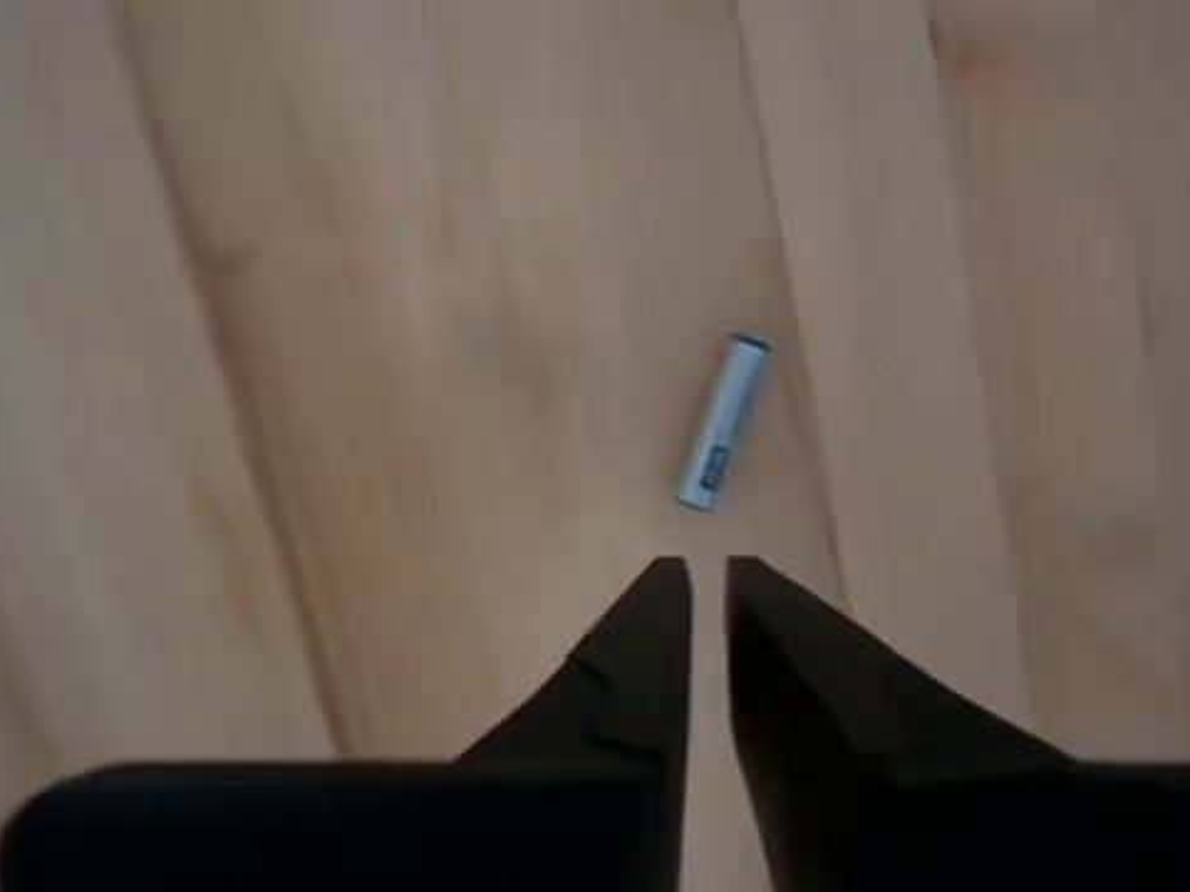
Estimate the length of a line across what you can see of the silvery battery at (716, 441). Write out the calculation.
Real size: about 4.4 cm
Edges: (693, 509), (752, 338)
Size in pixels = sqrt((752 - 693)^2 + (509 - 338)^2) = 181 px
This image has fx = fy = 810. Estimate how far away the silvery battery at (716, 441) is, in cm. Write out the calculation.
Depth = focal length * real size / size in pixels = 810 * 4.4 / 181 = 19.7 cm
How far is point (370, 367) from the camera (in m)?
0.189
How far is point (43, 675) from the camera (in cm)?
19.0
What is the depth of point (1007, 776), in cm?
4.1
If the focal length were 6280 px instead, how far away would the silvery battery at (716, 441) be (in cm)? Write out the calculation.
Depth = focal length * real size / size in pixels = 6280 * 4.4 / 181 = 152.7 cm
